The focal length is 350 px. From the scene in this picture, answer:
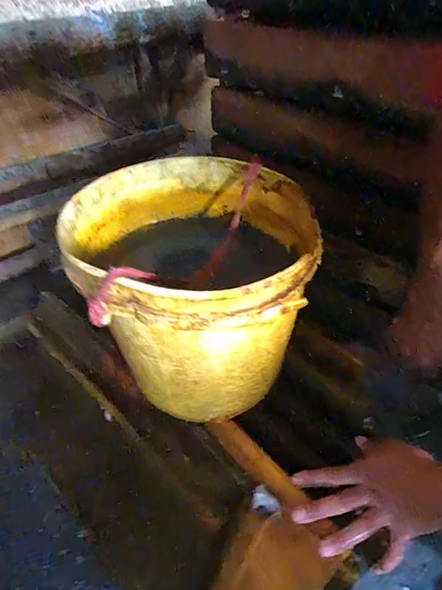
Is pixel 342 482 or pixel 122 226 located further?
pixel 122 226

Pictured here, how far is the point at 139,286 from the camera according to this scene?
292 millimetres

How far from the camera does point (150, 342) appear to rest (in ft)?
1.17

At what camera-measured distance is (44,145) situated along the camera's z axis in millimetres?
1071

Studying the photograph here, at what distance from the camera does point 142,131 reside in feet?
3.94

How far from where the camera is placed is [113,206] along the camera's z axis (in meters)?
0.45

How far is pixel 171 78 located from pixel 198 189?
2.454 ft

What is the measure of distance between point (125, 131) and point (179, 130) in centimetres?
21.8

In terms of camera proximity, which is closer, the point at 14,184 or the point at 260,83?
the point at 260,83

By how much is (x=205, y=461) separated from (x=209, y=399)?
0.370 ft

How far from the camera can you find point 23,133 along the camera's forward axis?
3.494ft

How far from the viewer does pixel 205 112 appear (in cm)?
128.3

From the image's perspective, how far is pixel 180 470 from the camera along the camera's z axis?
0.49 m

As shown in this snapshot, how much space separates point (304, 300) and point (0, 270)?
3.665 feet

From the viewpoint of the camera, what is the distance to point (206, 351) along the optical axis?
35.3 centimetres

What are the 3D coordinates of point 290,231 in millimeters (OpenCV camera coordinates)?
(84, -76, 425)

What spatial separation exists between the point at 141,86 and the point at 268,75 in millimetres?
545

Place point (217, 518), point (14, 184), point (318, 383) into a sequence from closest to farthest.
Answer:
1. point (217, 518)
2. point (318, 383)
3. point (14, 184)

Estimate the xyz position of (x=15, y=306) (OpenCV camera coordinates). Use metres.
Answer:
(-0.705, 0.038, 1.217)

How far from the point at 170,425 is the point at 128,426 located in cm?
7.3

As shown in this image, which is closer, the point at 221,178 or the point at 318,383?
the point at 221,178

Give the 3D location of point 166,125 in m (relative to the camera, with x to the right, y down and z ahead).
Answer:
(-0.190, -0.594, 1.240)

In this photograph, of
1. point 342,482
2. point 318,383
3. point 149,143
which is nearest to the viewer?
point 342,482
